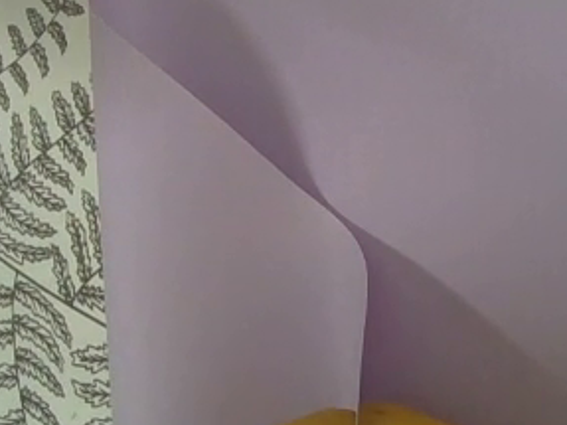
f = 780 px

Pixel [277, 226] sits ten centimetres from the camera.
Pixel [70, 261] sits thirteen centimetres from the camera.
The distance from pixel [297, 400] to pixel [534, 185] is four centimetres.
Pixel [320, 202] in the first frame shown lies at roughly ten centimetres from the camera.
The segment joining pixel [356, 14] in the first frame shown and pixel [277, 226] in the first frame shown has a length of three centimetres.
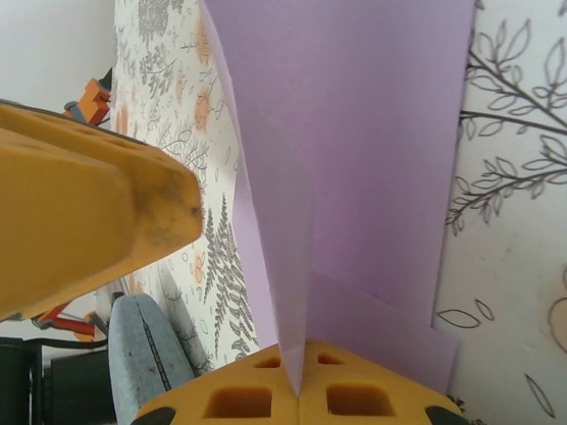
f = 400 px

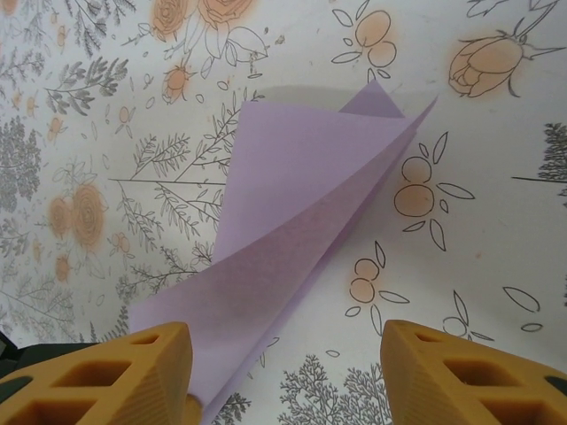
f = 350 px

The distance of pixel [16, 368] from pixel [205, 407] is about seven centimetres.
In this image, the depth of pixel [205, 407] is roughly fourteen centimetres.
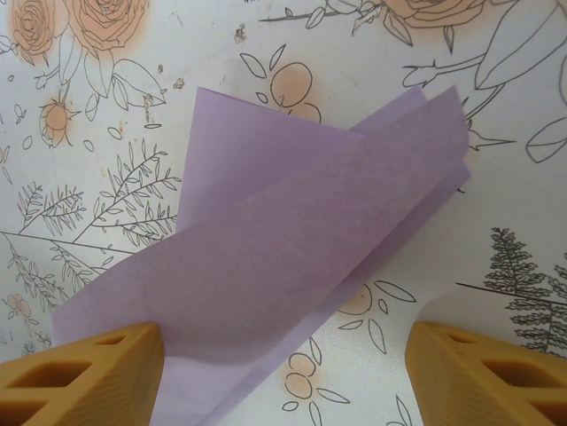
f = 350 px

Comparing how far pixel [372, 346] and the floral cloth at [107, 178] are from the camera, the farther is the floral cloth at [107, 178].
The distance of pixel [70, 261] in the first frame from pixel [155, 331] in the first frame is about two centimetres.
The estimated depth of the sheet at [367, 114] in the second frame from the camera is ten centimetres.
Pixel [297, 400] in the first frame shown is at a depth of ten centimetres.
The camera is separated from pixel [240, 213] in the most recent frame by nine centimetres.
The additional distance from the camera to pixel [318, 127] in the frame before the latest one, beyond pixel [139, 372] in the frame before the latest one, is seven centimetres.
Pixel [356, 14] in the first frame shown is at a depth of ten centimetres.
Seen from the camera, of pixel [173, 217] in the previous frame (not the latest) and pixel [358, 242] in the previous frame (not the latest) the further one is pixel [173, 217] in the previous frame (not the latest).
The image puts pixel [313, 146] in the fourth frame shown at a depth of ten centimetres.
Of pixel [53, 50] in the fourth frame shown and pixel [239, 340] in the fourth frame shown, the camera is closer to pixel [239, 340] in the fourth frame shown.
